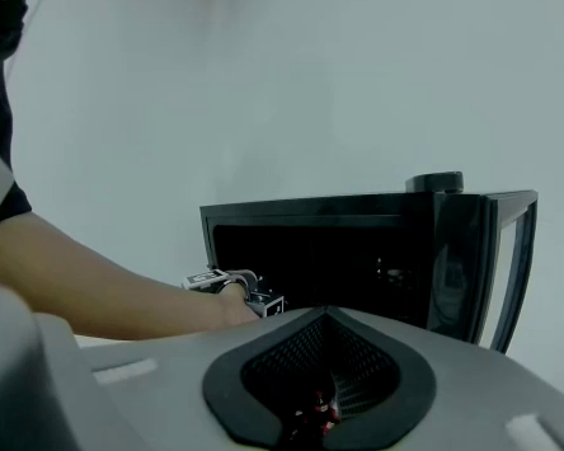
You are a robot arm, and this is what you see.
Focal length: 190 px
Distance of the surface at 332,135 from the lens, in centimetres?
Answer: 56.8
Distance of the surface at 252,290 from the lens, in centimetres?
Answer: 30.1
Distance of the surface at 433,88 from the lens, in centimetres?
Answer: 34.3
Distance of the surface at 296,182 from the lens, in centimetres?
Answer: 68.4
